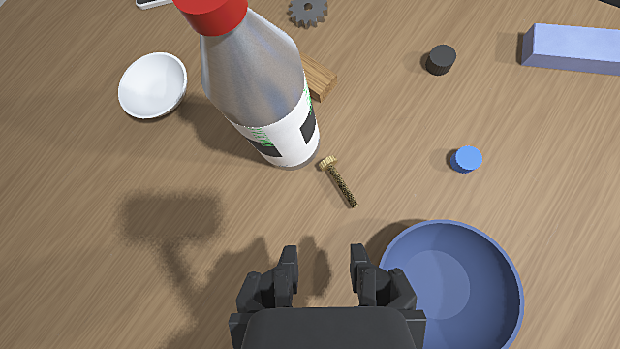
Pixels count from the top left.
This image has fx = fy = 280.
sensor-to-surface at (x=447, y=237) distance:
24.6 cm
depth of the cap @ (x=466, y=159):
26.0 cm
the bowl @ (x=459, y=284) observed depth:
24.5 cm
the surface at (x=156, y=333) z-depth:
27.3 cm
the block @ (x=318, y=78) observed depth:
29.6 cm
